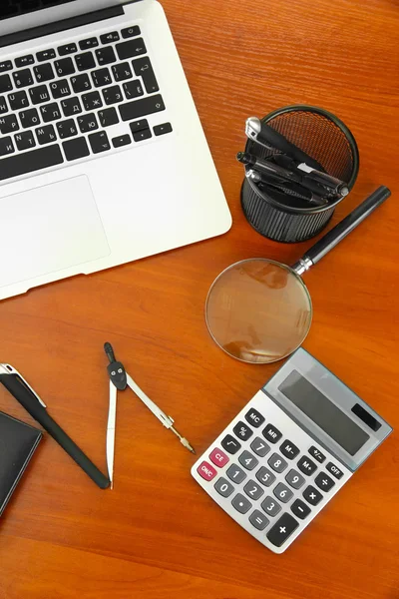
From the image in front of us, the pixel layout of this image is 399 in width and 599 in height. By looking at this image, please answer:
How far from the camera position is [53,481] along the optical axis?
1.86 ft

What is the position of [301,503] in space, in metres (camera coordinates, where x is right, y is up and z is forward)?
(0.10, -0.19, 0.54)

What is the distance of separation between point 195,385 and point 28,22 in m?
0.42

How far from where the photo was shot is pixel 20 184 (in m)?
0.58

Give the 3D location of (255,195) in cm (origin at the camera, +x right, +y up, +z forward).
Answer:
(5, 10, 54)

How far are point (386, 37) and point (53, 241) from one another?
43 cm

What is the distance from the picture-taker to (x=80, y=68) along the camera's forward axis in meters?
0.59

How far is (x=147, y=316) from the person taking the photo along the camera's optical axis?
1.94 feet

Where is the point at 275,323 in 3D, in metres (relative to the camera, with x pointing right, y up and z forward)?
(0.08, -0.03, 0.60)

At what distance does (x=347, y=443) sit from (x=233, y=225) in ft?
0.82

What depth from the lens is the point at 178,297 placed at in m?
0.60

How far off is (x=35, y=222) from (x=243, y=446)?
0.31 metres

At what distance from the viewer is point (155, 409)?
568mm

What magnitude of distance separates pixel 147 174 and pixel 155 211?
0.04 meters

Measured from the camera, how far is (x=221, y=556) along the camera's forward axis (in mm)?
554

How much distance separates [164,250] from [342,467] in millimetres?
280

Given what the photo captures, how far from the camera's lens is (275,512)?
1.77 ft

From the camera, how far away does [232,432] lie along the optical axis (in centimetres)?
55
